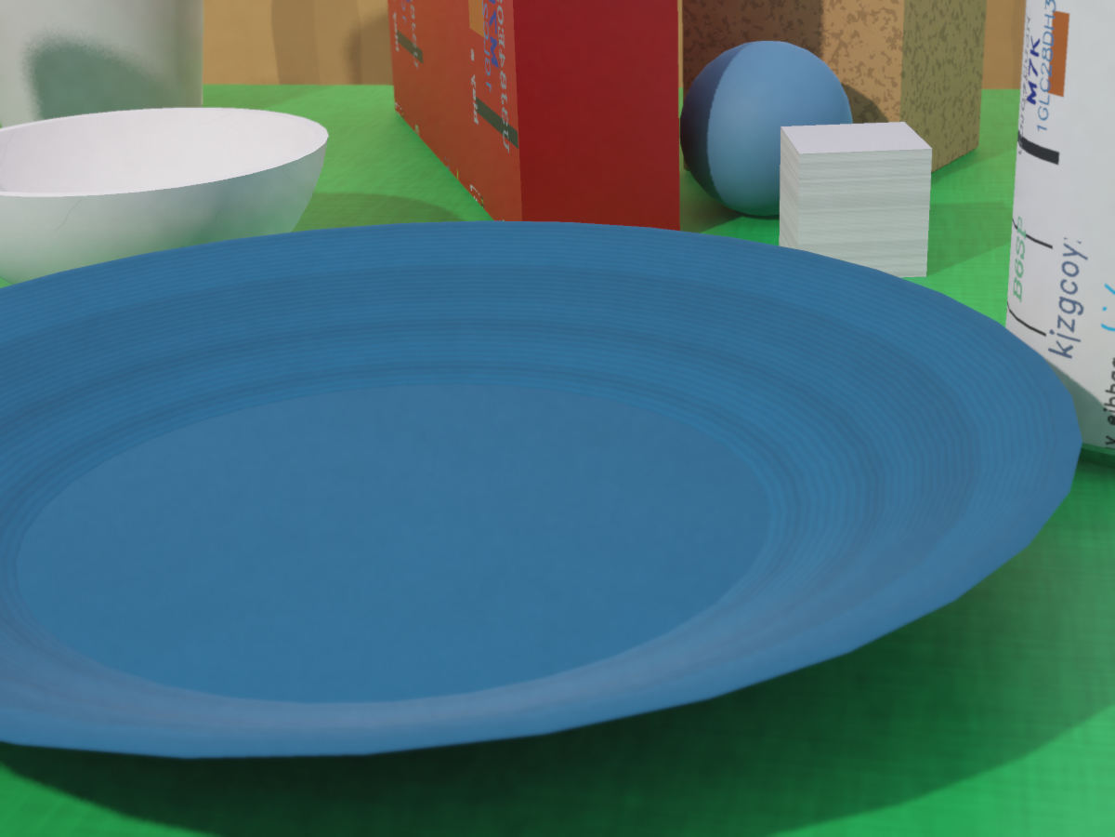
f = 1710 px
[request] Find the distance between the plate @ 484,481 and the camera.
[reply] 27.0 centimeters
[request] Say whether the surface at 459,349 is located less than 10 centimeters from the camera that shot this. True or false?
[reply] false
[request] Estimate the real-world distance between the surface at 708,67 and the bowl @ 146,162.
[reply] 14.0 centimeters
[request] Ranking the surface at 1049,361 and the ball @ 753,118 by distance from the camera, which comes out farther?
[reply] the ball @ 753,118
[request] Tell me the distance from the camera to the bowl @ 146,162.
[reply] 41.9 centimeters
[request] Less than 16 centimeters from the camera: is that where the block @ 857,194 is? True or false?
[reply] false
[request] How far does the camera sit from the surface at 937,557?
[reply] 20.6 centimeters
